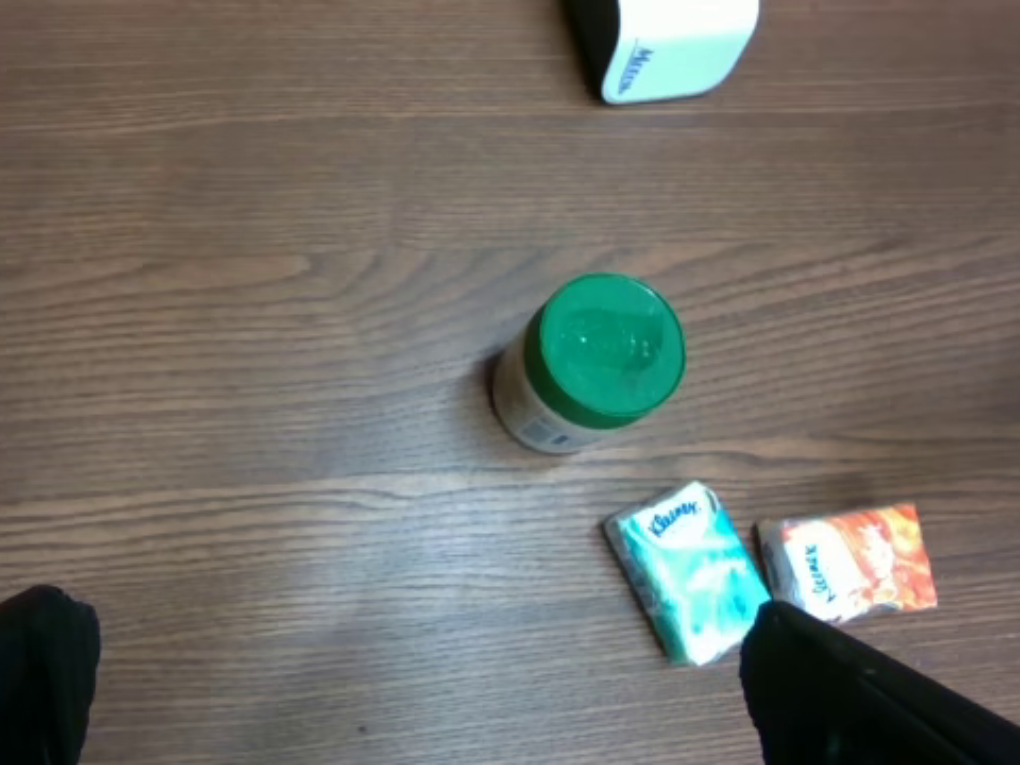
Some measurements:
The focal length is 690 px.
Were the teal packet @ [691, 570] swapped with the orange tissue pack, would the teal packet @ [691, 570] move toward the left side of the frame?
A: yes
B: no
B: no

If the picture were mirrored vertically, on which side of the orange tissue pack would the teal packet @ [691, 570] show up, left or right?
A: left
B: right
A: left

